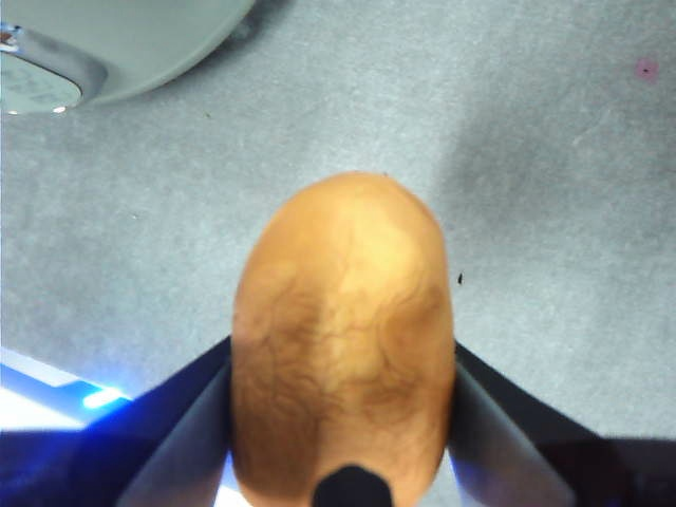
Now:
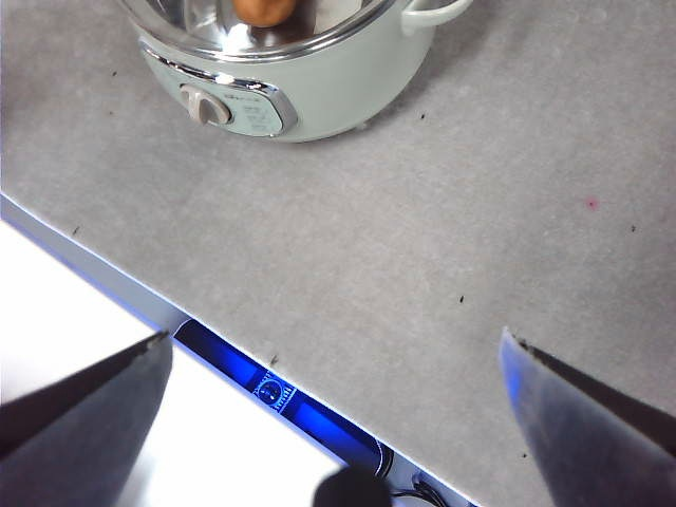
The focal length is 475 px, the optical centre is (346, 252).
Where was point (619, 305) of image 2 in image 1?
out of view
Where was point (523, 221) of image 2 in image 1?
[535, 129]
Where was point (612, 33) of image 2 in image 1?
out of view
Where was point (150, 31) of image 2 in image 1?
out of view
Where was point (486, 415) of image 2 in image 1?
hidden
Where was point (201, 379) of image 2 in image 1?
hidden
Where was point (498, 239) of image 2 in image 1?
[499, 169]
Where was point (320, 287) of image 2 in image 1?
hidden
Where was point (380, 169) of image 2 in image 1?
[290, 100]
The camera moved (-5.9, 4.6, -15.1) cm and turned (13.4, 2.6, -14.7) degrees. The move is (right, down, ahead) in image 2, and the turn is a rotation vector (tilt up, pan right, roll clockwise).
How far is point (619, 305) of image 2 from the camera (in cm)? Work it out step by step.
In image 1: out of view, so can't triangulate
Depth by eye ≈ 38.1 cm
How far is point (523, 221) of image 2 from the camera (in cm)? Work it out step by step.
In image 1: (535, 129)
Lens distortion: small
With the camera's turn undone = (535, 129) rotated by (-13.4, -2.6, 14.7) degrees = (517, 289)
Parallax in y = 289 - 221 = 68 px
Pixels from centre = 289 - 252 = 37 px
Depth = (focal length × move down - pixels from centre × move ahead) / parallax = (475 × 4.6 - 37 × (-15.1)) / 68 = (2185 - (-558.7)) / 68 = 2743.7 / 68 = 40.3 cm
